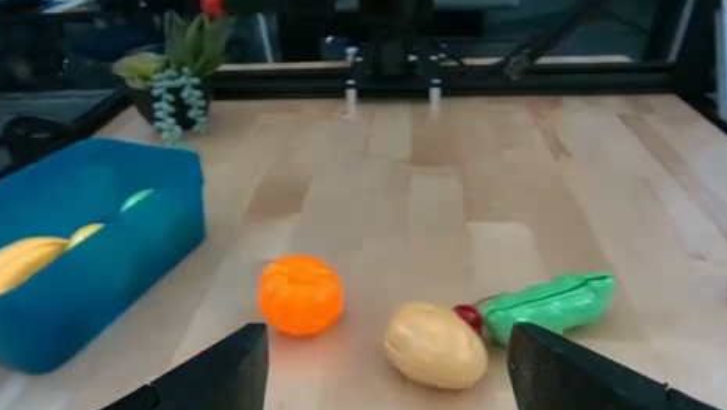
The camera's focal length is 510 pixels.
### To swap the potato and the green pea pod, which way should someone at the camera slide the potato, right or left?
Right

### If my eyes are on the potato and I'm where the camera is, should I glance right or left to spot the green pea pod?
Right

